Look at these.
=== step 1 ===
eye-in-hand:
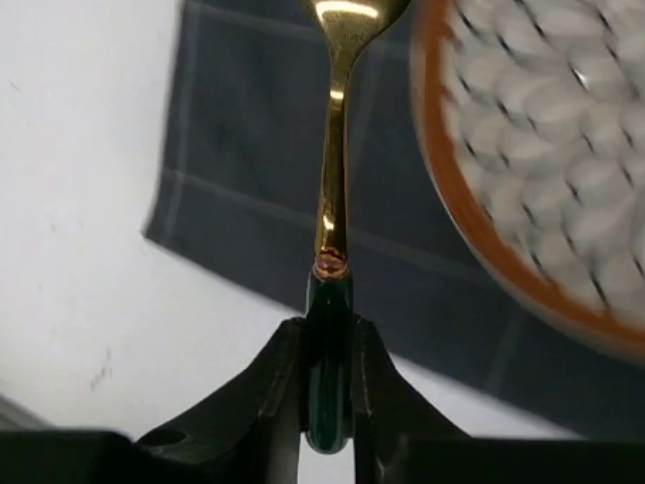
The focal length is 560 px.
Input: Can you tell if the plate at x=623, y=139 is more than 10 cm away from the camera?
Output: yes
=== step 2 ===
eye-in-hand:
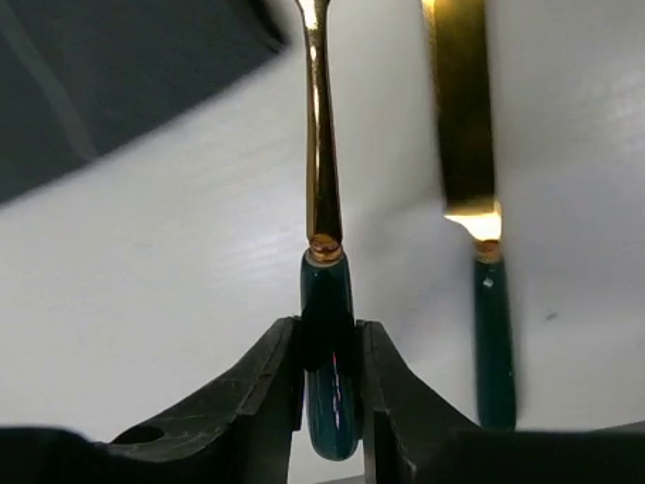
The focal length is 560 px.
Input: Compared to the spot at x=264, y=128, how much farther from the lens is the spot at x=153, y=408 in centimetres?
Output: 7.5 cm
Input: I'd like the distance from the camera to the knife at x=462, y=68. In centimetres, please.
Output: 14.4 cm
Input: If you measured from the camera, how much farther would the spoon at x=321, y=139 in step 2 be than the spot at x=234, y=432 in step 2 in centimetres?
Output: 4.0 cm
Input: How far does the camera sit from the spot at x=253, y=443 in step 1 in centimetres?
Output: 7.2 cm
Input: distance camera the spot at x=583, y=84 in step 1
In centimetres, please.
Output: 21.6 cm
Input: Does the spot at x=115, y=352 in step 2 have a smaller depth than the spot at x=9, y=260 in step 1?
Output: yes
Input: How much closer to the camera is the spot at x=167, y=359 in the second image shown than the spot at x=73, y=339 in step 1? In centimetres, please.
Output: 17.8 cm
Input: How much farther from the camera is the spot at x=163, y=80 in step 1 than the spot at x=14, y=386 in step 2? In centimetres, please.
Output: 7.0 cm
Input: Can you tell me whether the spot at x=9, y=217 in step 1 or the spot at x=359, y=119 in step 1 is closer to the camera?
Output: the spot at x=359, y=119 in step 1
